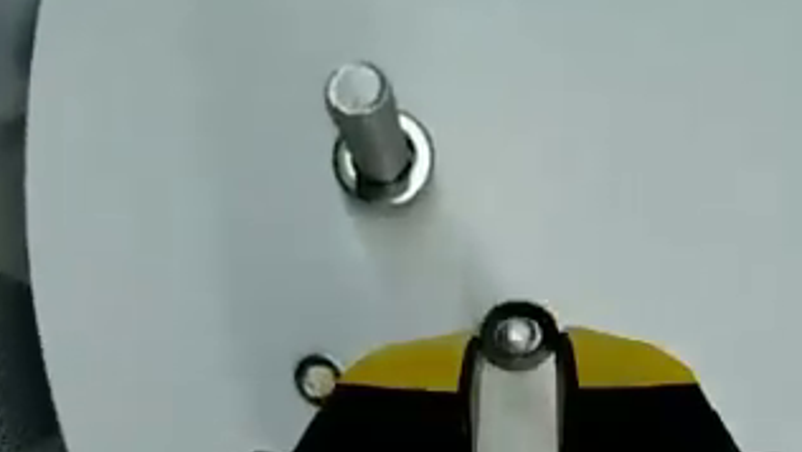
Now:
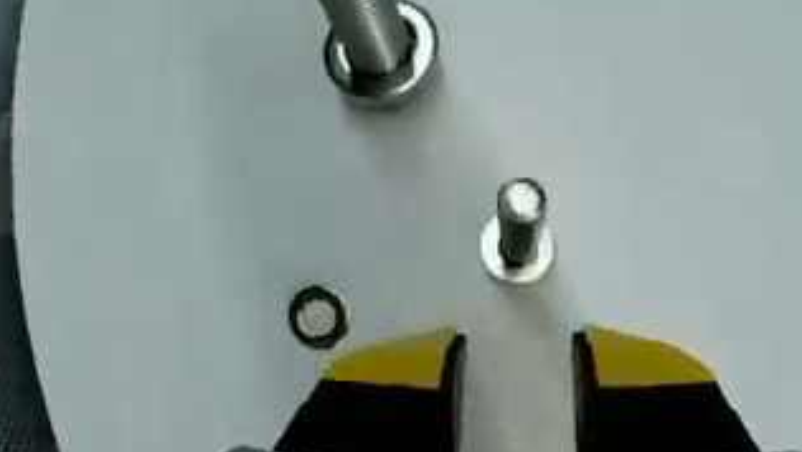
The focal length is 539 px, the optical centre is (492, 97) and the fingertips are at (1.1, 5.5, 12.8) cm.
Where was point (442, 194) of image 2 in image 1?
[434, 291]
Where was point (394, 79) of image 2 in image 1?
[394, 189]
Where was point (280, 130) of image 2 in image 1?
[287, 216]
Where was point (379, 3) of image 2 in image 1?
[387, 131]
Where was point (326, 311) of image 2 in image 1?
[326, 375]
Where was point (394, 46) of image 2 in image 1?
[396, 161]
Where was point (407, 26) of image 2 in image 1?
[407, 142]
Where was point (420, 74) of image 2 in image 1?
[417, 188]
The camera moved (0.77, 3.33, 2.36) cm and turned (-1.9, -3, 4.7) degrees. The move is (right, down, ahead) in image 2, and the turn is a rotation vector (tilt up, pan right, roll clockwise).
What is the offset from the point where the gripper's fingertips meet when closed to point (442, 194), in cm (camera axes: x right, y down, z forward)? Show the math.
Match in image 1: (434, 291)
Lens distortion: too large to triangulate
Depth by eye ≈ 16.1 cm
Right of the camera = (x - centre x) * depth / focal length = (442 - 492) * 16.1 / 539 = -1.5 cm
Down from the camera = (y - centre y) * depth / focal length = (194 - 97) * 16.1 / 539 = 2.9 cm
From the fingertips = (right, down, depth) - fingertips = (-1.5, 2.9, 16.1) - (1.1, 5.5, 12.8) = (-2.6, -2.6, 3.3) cm
If I closed now, would that point be between the fingertips? no
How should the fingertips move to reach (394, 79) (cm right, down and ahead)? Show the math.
Match in image 1: (394, 189)
Lens distortion: small
Corrected for the turn = (394, 189) rotated by (1.9, 3, -4.7) degrees = (430, 177)
Shift in y = 177 - 79 = 98 px
Pixels from centre = 177 - 97 = 80 px
Depth = (focal length * move down - pixels from centre * move ahead) / shift = (539 * 3.33 - 80 * 2.36) / 98 = (1794.87 - 188.8) / 98 = 1606.07 / 98 = 16.4 cm
Right of the camera = (x - centre x) * depth / focal length = (394 - 492) * 16.4 / 539 = -3.0 cm
Down from the camera = (y - centre y) * depth / focal length = (79 - 97) * 16.4 / 539 = -0.5 cm
From the fingertips = (right, down, depth) - fingertips = (-3.0, -0.5, 16.4) - (1.1, 5.5, 12.8) = (-4.1, -6.0, 3.6) cm
If I closed now, would that point be between the fingertips? no
